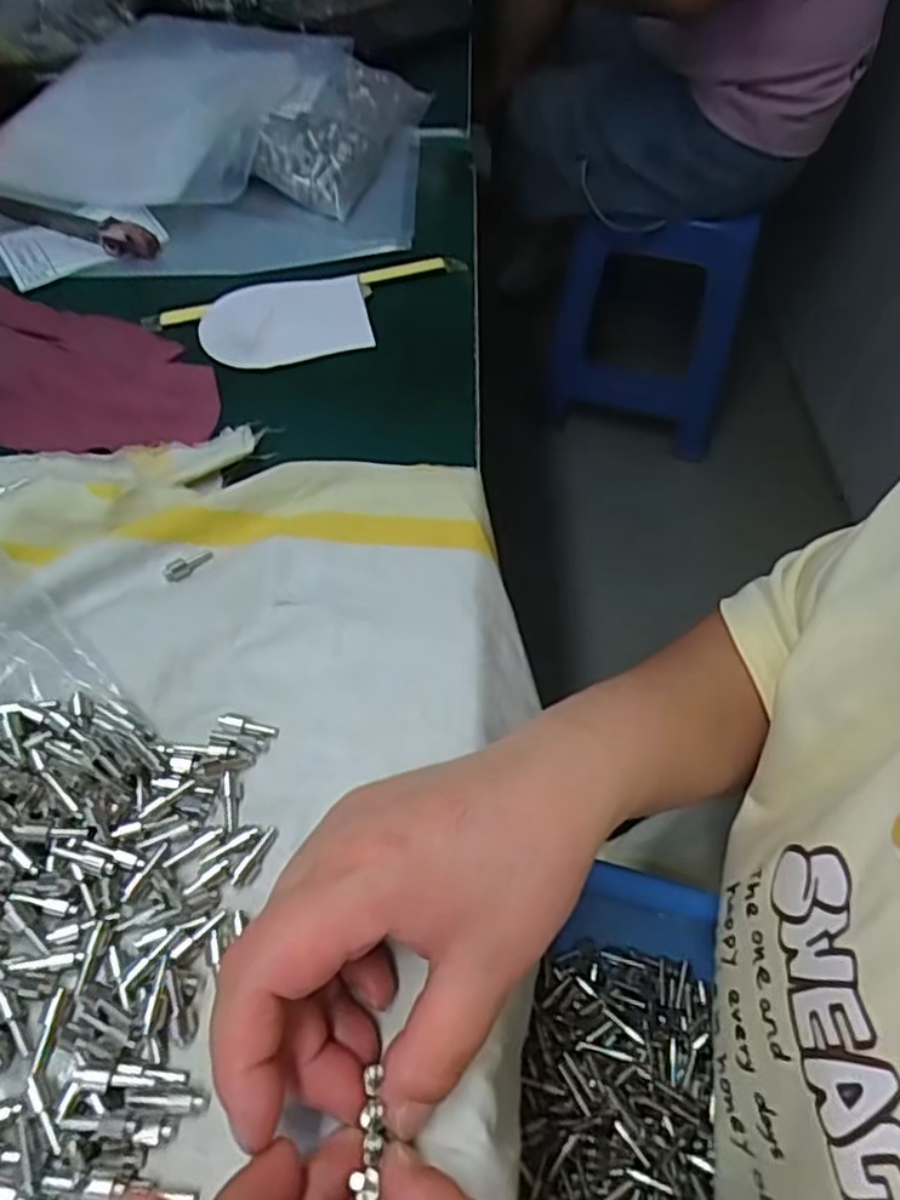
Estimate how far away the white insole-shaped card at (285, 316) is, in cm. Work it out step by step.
Opposite edges: (198, 340), (366, 306)
True size ≈ 10.2 cm
Apparent size = √((366 - 198)² + (340 - 306)²) = 171 px
Focal length ≈ 750 px
Depth = focal length × true size / apparent size = 750 × 10.2 / 171 = 44.7 cm
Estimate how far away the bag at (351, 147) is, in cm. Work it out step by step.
Opposite edges: (385, 70), (288, 199)
True size ≈ 11.9 cm
Apparent size = √((385 - 288)² + (199 - 70)²) = 161 px
Depth = focal length × true size / apparent size = 750 × 11.9 / 161 = 55.4 cm
